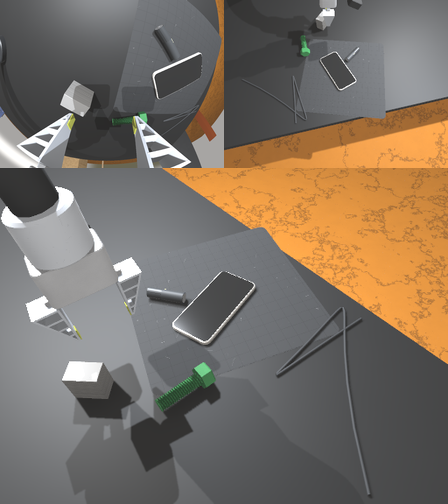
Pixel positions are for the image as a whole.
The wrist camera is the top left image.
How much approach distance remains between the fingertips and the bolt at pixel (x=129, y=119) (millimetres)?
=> 77 mm
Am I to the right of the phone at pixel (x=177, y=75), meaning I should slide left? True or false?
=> False
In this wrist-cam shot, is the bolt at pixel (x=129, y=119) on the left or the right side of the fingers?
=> Right
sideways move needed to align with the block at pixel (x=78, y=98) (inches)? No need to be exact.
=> Left: 2 in
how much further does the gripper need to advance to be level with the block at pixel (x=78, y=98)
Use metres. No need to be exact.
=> 0.04 m
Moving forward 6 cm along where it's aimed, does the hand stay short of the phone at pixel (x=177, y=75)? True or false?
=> True
